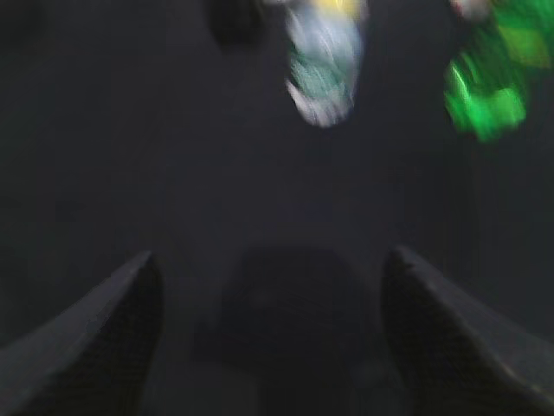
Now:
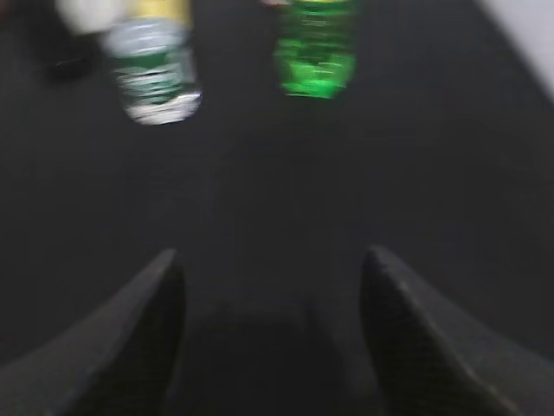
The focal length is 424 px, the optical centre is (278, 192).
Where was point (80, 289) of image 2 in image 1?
[210, 240]
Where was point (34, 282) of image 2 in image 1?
[174, 221]
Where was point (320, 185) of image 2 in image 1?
[445, 210]
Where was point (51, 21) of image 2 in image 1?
out of view
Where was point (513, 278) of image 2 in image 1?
out of view
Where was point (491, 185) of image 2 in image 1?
out of view
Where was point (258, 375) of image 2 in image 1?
[341, 369]
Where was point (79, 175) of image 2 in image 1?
[226, 133]
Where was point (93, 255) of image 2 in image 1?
[225, 213]
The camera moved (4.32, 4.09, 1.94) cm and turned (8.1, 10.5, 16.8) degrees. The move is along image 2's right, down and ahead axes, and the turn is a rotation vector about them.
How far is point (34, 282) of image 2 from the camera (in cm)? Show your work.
Same point in image 1: (174, 221)
Lens distortion: small
Corrected for the turn = (174, 221) rotated by (-8.1, -10.5, -16.8) degrees = (107, 329)
Shift in x = 107 - 34 = 73 px
Pixels from centre = 107 - 278 = -171 px
Depth = (focal length * move right - pixels from centre * move ahead) / shift = (424 * 4.32 - (-171) * 1.94) / 73 = (1831.68 - (-331.74)) / 73 = 2163.42 / 73 = 29.6 cm
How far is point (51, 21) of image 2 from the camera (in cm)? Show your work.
Same point in image 1: out of view, so can't triangulate
Depth by eye ~ 38.0 cm
